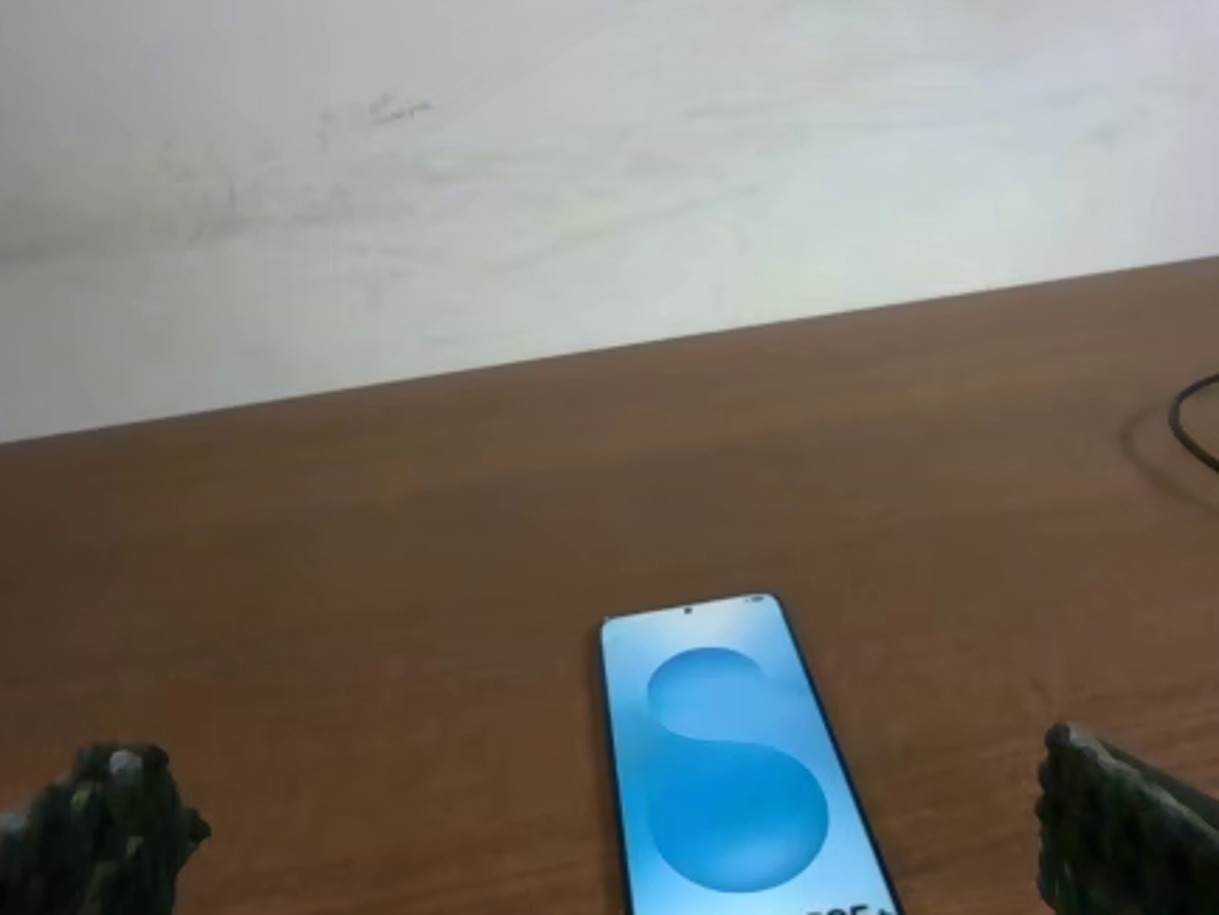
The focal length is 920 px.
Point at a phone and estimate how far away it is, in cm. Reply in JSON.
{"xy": [758, 882], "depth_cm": 26.8}
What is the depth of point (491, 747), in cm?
33.4
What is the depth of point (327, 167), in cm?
56.2
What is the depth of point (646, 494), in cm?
47.0
